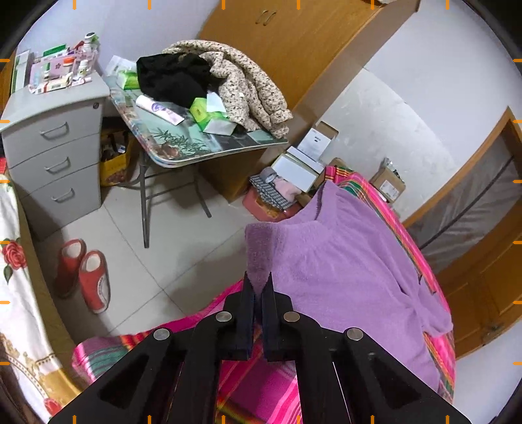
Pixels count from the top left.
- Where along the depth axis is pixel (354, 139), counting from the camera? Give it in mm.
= 1179
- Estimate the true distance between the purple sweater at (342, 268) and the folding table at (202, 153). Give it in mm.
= 382
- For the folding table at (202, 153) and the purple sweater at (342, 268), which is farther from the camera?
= folding table
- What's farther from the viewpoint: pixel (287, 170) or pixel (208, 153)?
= pixel (287, 170)
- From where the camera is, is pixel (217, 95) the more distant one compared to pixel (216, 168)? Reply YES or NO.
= NO
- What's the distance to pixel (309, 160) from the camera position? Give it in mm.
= 1229
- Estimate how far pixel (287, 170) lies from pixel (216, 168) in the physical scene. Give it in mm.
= 436
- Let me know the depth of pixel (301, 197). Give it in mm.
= 1189
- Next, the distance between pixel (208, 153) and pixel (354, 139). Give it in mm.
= 1137
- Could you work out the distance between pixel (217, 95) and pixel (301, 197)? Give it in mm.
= 810
